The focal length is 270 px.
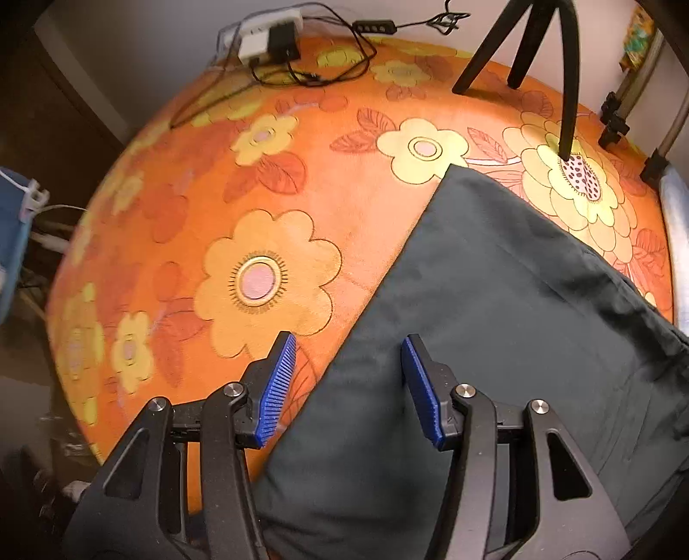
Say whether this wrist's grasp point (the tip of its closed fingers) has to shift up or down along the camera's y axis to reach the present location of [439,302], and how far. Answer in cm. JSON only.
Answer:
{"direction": "up", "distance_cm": 2.1}

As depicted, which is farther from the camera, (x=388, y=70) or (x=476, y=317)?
(x=388, y=70)

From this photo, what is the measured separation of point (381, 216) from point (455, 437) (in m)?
0.134

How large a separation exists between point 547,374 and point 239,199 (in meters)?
0.243

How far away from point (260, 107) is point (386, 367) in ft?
0.898

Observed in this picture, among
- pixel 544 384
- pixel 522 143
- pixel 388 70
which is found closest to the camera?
pixel 544 384

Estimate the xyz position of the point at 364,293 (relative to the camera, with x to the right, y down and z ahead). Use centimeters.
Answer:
(1.1, 1.1, 15.0)

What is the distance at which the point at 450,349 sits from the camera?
126 mm

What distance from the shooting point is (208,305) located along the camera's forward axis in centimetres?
16.2

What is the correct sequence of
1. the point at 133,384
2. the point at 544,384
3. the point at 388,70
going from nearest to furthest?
1. the point at 544,384
2. the point at 133,384
3. the point at 388,70

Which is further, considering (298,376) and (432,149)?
(432,149)

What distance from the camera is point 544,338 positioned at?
11.8 centimetres

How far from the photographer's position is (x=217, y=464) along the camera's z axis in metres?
0.046

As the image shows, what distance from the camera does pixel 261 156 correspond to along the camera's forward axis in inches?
7.99

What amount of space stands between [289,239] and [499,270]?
0.435 feet

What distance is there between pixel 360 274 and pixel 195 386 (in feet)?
0.430

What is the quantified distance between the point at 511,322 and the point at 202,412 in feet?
0.492

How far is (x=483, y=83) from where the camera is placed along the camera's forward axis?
0.207m

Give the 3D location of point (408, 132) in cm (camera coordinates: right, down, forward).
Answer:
(5.1, -11.5, 18.8)

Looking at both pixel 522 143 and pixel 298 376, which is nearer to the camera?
pixel 298 376

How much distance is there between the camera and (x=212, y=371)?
14.6cm

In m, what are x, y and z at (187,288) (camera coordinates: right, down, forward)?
(-0.116, 0.011, 0.170)

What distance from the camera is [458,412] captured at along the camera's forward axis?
0.068 meters

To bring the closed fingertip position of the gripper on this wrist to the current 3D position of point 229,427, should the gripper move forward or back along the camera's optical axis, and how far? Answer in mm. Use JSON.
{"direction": "back", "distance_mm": 71}

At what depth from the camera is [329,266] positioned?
159 millimetres

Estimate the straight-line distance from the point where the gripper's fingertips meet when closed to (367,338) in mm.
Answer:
12

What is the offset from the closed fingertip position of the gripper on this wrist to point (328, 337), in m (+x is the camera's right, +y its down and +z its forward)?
(-0.010, -0.002, 0.015)
